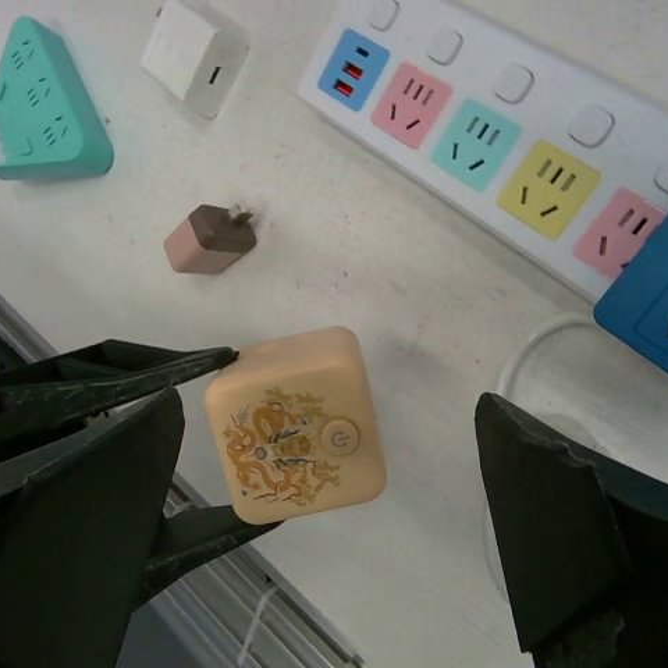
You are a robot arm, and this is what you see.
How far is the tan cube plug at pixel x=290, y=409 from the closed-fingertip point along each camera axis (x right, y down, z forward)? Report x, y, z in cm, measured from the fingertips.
(-1.4, 0.6, 3.5)
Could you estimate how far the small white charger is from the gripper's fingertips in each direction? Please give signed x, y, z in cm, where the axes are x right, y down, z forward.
(-9.2, -20.5, 19.8)
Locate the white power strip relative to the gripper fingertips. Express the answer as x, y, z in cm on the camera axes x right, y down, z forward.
(10.1, -9.5, 8.9)
